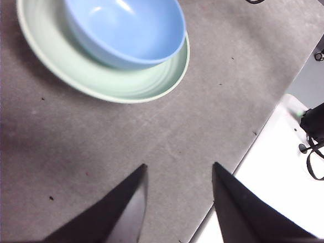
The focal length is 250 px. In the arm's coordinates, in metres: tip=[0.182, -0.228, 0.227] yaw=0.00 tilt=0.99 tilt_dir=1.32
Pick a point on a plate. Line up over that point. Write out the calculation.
Plate: pixel (111, 83)
Going straight down, the gripper lands at: (118, 231)
Gap right in the picture: about -0.037 m
Gap up in the picture: about 0.179 m
Picture right, in the arm's axes = (cos(yaw), sin(yaw)) = (cos(0.00), sin(0.00)) = (1.000, 0.000)
Picture up, in the arm's axes = (-sin(yaw), cos(yaw)) = (0.000, 1.000)
Move = gap right * picture right + gap up * picture up = -0.037 * (1.000, 0.000) + 0.179 * (0.000, 1.000) = (-0.037, 0.179) m
New position = tip + move = (0.182, -0.228) + (-0.037, 0.179) = (0.145, -0.049) m
Length of the move = sqrt((-0.037)^2 + 0.179^2) = 0.183 m
Lined up before moving (within 0.02 m)? 0.183 >= 0.02, so no
